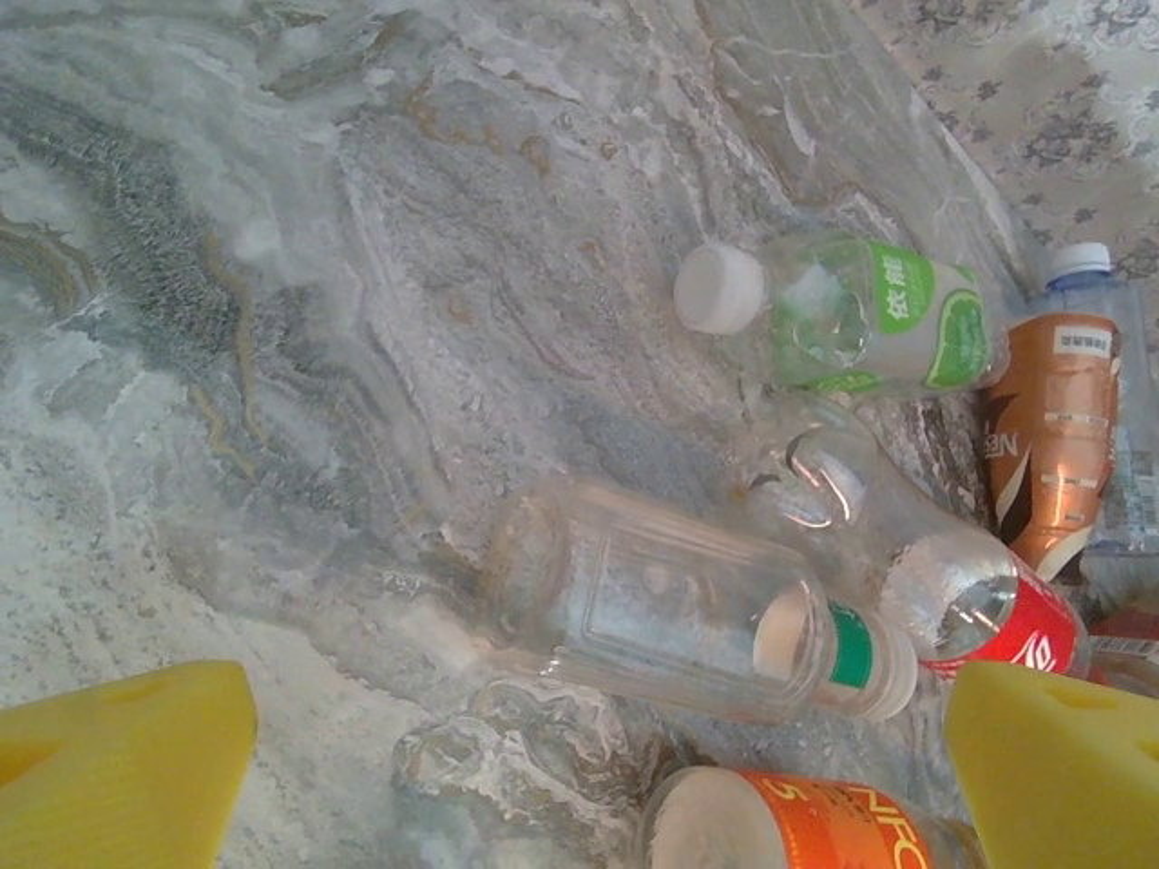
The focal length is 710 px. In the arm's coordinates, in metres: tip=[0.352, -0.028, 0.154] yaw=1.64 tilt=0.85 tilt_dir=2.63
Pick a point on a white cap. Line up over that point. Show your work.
White cap: at (718, 294)
Where the gripper would land: (348, 646)
Offset right in the picture ≈ 0.108 m
Offset up in the picture ≈ 0.120 m
Picture right, in the arm's axes = (cos(yaw), sin(yaw)) = (cos(1.64), sin(1.64)) = (-0.069, 0.998)
Picture up, in the arm's axes = (-sin(yaw), cos(yaw)) = (-0.998, -0.069)
Move = offset right × picture right + offset up × picture up = 0.108 × (-0.069, 0.998) + 0.120 × (-0.998, -0.069) = (-0.127, 0.100) m
Target = tip + move = (0.352, -0.028) + (-0.127, 0.100) = (0.225, 0.072) m
Length of the move = √((-0.127)² + 0.100²) = 0.162 m
Lined up already (within 0.02 m)? 0.162 ≥ 0.02, so no
